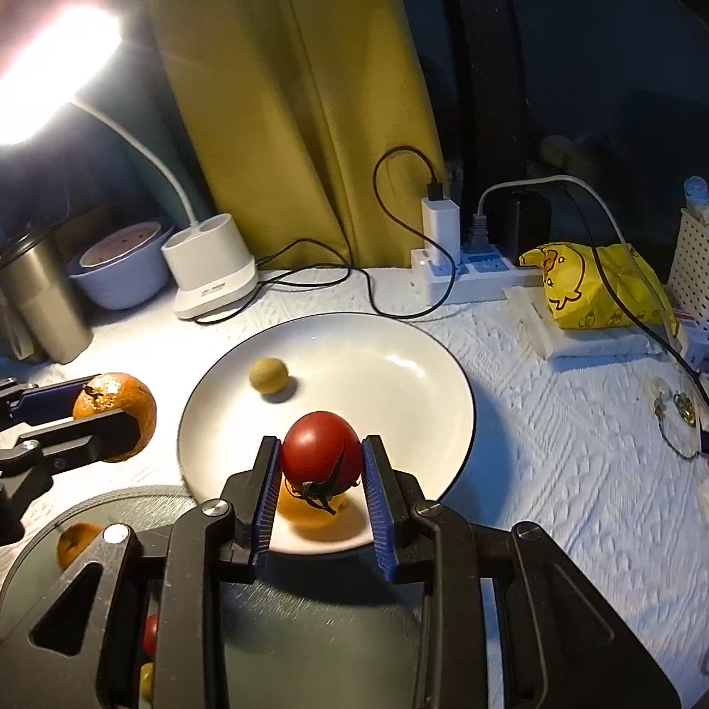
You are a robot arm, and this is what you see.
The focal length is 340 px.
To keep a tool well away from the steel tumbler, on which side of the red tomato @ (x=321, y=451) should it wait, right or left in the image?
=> right
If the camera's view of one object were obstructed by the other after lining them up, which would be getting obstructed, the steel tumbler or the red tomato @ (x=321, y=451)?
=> the steel tumbler
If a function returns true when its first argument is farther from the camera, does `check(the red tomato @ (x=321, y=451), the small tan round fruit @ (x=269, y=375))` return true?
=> no
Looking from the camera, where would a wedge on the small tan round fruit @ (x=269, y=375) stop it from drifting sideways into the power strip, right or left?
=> right
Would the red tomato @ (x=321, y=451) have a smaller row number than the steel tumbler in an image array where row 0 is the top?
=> no
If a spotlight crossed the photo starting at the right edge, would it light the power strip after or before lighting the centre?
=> before
